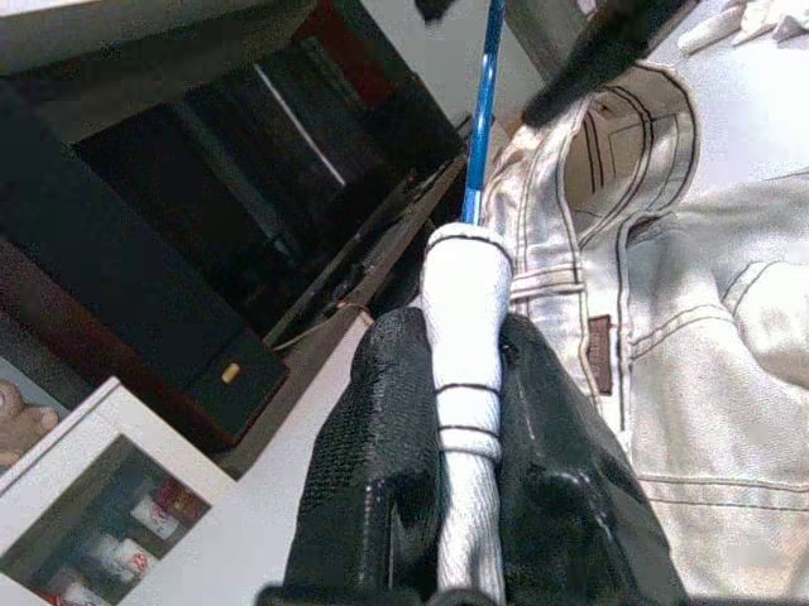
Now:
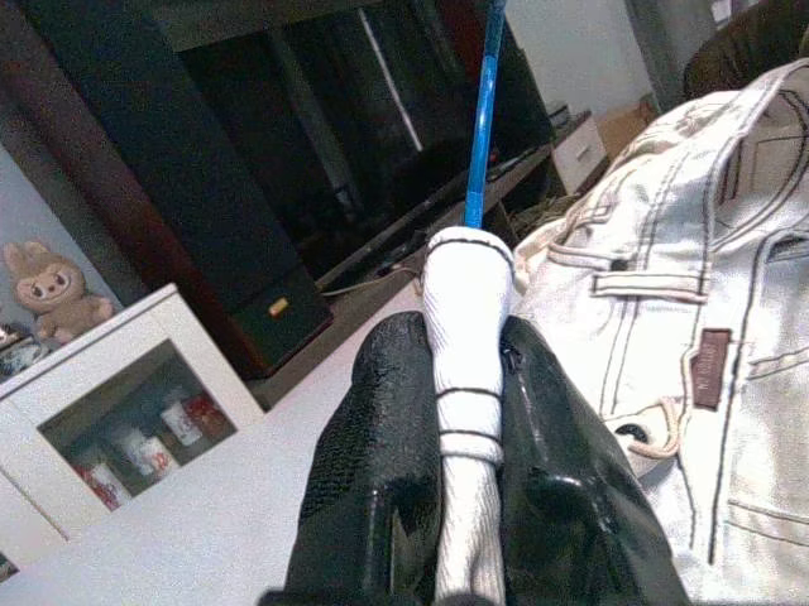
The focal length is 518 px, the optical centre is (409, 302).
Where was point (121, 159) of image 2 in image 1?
[34, 263]
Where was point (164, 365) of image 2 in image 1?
[124, 461]
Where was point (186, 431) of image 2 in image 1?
[161, 523]
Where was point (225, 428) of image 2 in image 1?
[200, 508]
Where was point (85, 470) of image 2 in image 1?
[57, 595]
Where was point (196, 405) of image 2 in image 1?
[166, 494]
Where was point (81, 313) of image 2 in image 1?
[23, 429]
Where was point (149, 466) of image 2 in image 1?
[129, 571]
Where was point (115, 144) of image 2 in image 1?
[24, 249]
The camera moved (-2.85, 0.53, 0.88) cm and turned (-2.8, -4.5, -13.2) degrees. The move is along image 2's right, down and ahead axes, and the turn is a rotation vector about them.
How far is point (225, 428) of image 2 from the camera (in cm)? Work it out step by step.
In image 1: (200, 508)
Lens distortion: small
With the camera's turn undone = (200, 508) rotated by (2.8, 4.5, 13.2) degrees = (212, 428)
Parallax in x = 212 - 225 = -13 px
Pixels from centre = 212 - 409 = -197 px
Depth = (focal length · move right - pixels from centre · move ahead) / parallax = (518 · (-2.85) - (-197) · 0.88) / (-13) = (-1476.3 - (-173.36)) / (-13) = -1302.94 / (-13) = 100.2 cm
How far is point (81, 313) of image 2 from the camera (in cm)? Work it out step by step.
In image 1: (23, 429)
Lens distortion: small
With the camera's turn undone = (23, 429) rotated by (2.8, 4.5, 13.2) degrees = (70, 315)
Parallax in x = 70 - 81 = -11 px
Pixels from centre = 70 - 409 = -339 px
Depth = (focal length · move right - pixels from centre · move ahead) / parallax = (518 · (-2.85) - (-339) · 0.88) / (-11) = (-1476.3 - (-298.32)) / (-11) = -1177.98 / (-11) = 107.1 cm
